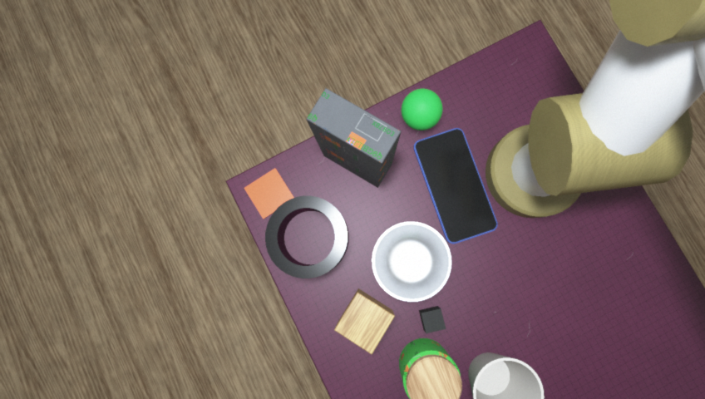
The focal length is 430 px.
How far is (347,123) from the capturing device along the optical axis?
0.44 m

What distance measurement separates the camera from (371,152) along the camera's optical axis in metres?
0.44

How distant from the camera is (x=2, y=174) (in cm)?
131.9

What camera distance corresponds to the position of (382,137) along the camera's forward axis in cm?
43.7

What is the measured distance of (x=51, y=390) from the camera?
1240 millimetres

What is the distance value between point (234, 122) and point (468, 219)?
92.3cm

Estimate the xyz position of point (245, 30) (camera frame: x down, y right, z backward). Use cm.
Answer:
(-52.9, -33.4, -134.3)

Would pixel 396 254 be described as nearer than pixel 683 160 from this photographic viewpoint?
No

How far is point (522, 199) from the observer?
570mm

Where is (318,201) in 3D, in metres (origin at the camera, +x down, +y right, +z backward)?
(0.003, -0.044, -0.566)

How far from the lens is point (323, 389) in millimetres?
1213

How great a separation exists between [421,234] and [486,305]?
132mm

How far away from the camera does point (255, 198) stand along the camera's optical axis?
615 mm

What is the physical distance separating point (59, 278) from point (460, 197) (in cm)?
124.8

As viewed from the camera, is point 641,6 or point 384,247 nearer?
point 641,6

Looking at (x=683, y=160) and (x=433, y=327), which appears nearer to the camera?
(x=683, y=160)

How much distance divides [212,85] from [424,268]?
1.01 metres
